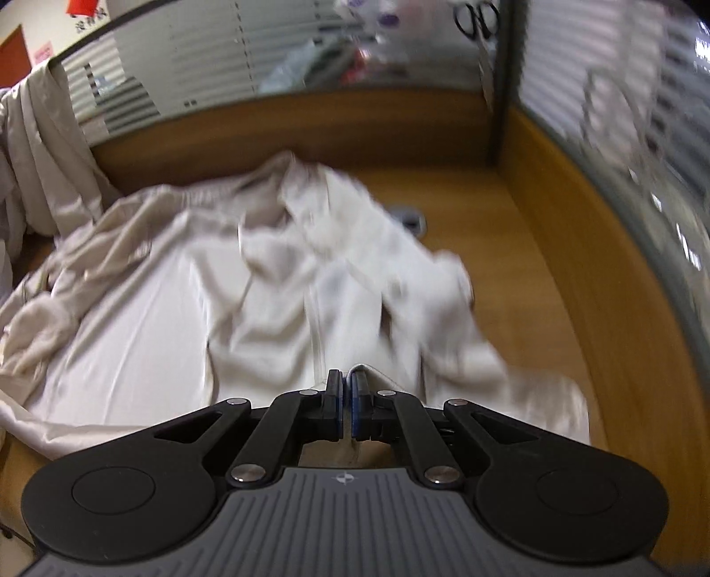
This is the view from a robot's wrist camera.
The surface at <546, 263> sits 31.4 centimetres from the camera.
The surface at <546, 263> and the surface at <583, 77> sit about 21.0 centimetres from each other.
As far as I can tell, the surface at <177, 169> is 44.0 centimetres from the camera.
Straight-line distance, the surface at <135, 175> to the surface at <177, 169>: 9.1 centimetres.
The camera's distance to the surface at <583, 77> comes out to 19.9 centimetres.
